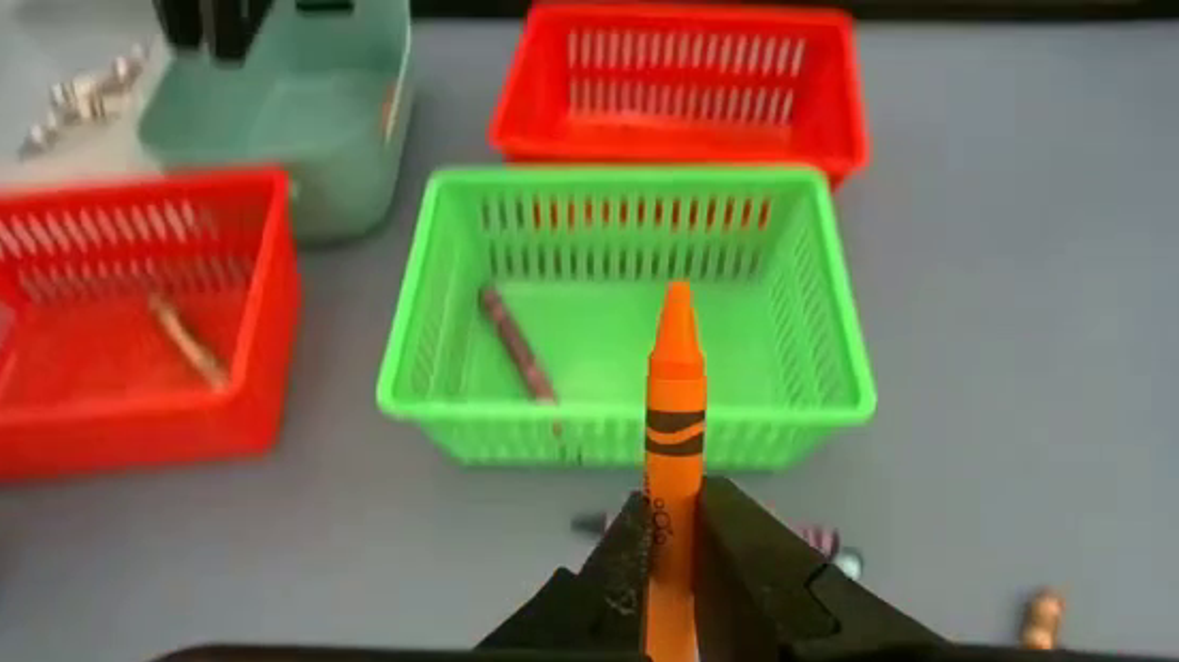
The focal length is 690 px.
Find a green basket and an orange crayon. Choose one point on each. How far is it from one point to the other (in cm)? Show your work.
Green basket: pixel (577, 233), depth ≈ 28.6 cm
Orange crayon: pixel (678, 383), depth ≈ 9.4 cm
Offset across the image ≈ 6.5 cm
Depth offset = 28.6 − 9.4 = 19.2 cm
Straight-line distance = √(offset across the image² + depth offset²) = √(6.5² + 19.2²) = 20.3 cm
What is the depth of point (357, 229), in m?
0.32
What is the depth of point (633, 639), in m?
0.06
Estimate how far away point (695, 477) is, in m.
0.10
